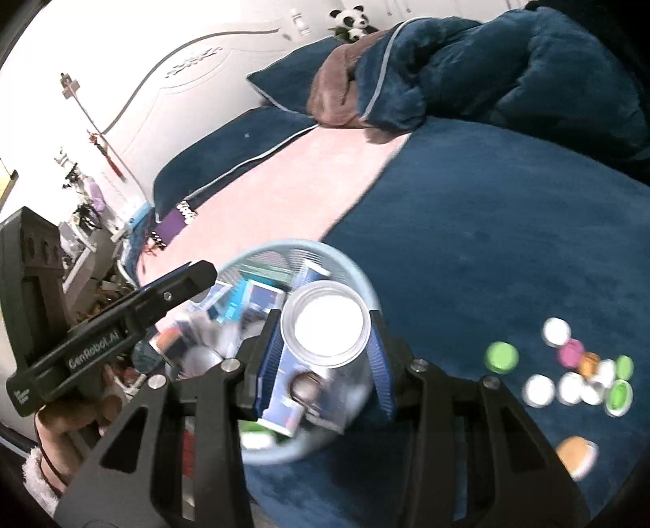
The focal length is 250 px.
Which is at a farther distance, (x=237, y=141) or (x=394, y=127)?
(x=237, y=141)

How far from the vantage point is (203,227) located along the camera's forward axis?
1.958 ft

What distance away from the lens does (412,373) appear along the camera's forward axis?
0.234 feet

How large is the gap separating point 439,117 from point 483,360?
62.6 centimetres

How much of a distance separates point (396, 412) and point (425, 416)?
1.2 cm

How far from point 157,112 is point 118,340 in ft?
3.509

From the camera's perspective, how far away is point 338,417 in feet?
0.500

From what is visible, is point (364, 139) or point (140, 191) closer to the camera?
point (364, 139)

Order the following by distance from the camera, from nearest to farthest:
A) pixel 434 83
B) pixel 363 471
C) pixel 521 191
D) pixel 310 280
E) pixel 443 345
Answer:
1. pixel 363 471
2. pixel 443 345
3. pixel 310 280
4. pixel 521 191
5. pixel 434 83

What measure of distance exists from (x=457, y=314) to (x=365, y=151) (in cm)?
45.0

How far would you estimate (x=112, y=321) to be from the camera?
3.24 inches

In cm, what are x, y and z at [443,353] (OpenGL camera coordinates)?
(12.6, -9.6, -22.0)

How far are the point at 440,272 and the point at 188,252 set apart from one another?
54.0cm

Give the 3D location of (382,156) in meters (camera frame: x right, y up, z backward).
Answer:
(0.139, 0.227, -0.513)

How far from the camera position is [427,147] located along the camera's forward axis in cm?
48.0

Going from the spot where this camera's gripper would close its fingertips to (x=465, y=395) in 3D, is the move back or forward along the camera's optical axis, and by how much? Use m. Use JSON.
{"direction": "back", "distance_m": 0.068}

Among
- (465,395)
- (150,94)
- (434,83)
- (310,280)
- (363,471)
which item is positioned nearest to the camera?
(465,395)

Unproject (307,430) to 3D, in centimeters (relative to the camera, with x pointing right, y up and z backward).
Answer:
(-1.0, -13.4, -16.3)

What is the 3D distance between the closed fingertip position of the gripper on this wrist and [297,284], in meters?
0.140

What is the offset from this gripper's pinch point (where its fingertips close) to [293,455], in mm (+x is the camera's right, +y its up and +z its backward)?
(-22, -118, -23)

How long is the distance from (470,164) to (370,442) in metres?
0.472

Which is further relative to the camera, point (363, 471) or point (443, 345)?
point (443, 345)

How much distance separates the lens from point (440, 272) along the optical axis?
285 millimetres

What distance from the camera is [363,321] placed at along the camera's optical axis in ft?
0.357

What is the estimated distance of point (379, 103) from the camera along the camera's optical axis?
48.9cm

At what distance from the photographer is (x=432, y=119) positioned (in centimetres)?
55.5

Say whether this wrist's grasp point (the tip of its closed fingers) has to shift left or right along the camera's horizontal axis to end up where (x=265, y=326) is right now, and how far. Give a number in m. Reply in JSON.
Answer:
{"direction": "left", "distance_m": 0.025}
